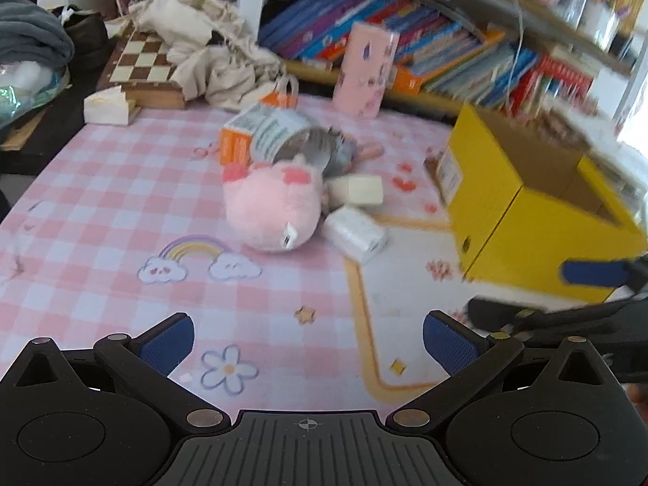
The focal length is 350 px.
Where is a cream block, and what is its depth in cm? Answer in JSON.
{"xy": [362, 190], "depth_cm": 35.2}
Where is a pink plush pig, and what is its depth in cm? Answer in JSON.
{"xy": [273, 207], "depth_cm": 27.8}
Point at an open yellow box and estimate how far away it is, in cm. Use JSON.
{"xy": [516, 207], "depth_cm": 28.5}
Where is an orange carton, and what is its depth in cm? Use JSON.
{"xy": [235, 142], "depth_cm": 38.8}
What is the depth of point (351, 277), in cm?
32.2
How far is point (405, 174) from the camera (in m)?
0.487
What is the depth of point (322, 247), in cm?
34.4
